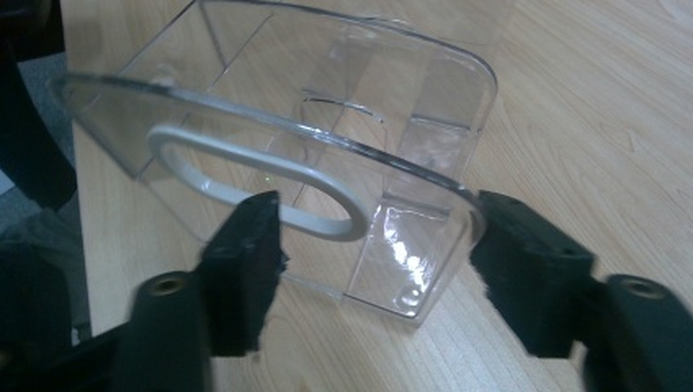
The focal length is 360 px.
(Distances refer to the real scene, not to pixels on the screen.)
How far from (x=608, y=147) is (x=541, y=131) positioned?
4.9cm

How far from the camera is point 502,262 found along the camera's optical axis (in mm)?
83

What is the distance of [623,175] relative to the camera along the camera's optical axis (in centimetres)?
25.3

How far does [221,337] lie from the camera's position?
2.81 inches

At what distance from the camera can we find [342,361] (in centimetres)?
19.4

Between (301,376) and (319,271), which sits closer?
(301,376)

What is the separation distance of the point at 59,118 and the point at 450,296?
142.7 cm

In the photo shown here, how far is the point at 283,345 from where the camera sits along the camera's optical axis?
199 mm

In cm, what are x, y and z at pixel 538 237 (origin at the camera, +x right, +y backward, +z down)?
(4.1, -7.6, 0.9)

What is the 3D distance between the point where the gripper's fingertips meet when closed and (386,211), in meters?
0.132

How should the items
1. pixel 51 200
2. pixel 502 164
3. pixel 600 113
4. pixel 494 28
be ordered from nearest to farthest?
pixel 502 164 → pixel 600 113 → pixel 494 28 → pixel 51 200

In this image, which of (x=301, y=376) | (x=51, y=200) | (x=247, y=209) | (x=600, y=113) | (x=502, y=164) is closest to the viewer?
(x=247, y=209)

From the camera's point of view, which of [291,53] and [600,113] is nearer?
[600,113]

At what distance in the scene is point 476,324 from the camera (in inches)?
7.95

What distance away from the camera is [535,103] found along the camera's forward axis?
29.3 centimetres

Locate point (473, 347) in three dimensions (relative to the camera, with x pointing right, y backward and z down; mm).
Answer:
(71, -196, 84)

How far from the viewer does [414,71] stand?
0.319 metres

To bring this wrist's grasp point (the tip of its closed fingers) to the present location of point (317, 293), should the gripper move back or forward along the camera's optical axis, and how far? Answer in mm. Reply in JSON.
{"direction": "forward", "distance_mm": 103}

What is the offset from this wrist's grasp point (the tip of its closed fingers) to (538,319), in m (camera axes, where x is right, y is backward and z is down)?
(0.031, 0.040, 0.019)

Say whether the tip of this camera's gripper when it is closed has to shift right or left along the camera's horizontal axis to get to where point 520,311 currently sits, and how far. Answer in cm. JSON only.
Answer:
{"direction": "right", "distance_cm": 3.0}

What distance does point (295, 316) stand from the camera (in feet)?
0.682

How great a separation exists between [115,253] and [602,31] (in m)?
0.459

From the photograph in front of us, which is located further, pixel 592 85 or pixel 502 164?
pixel 592 85

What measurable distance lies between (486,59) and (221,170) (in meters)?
0.252

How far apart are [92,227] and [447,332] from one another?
244 millimetres

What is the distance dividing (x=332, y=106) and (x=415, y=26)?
0.137 metres

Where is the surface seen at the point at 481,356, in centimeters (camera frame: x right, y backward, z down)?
(7.4, -19.3, 8.8)
